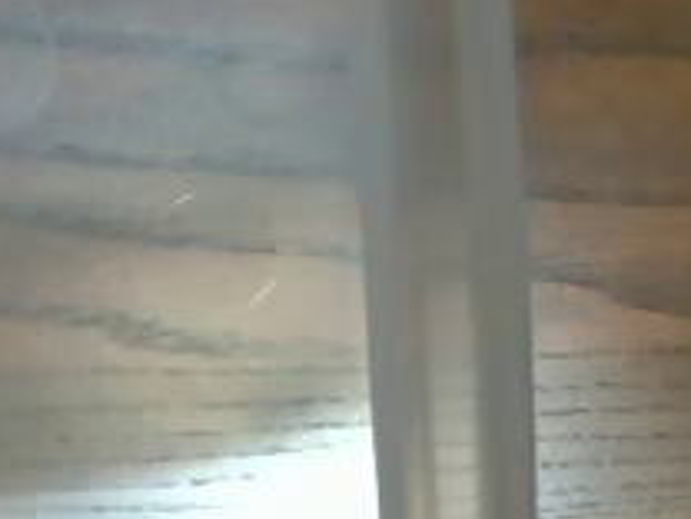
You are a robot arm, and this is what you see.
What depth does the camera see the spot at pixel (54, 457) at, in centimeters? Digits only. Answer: 20.1
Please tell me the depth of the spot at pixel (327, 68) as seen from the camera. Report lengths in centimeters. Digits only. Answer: 16.8
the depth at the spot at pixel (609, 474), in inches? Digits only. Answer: 7.8
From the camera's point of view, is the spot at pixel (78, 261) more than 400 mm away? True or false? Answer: false
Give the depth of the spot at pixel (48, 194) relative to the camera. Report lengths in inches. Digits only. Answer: 7.1
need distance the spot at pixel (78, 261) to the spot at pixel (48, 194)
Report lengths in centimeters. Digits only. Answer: 1.2
